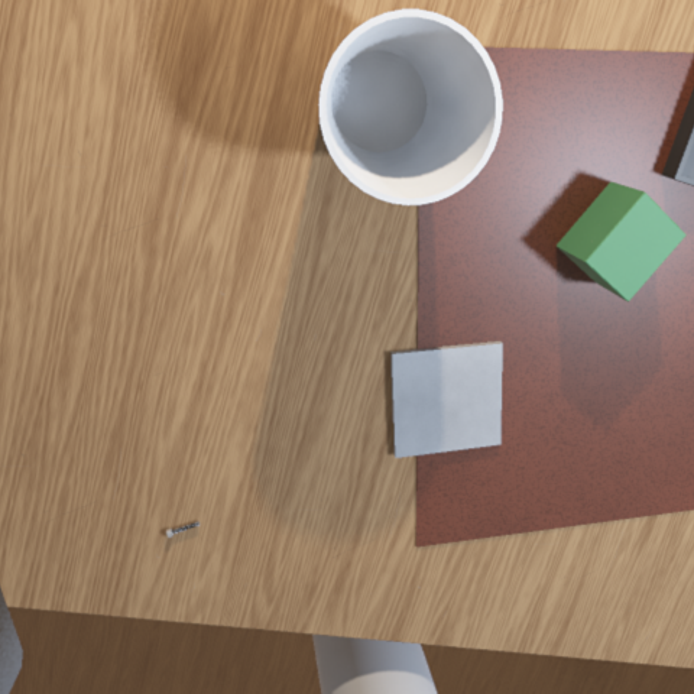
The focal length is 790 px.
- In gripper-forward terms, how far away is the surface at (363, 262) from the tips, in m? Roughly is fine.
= 0.38
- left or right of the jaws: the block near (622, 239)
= right
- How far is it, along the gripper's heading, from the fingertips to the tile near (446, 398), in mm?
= 369
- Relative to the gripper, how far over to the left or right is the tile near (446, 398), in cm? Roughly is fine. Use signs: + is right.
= 2
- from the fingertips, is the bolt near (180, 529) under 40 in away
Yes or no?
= yes
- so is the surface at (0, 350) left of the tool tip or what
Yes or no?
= yes
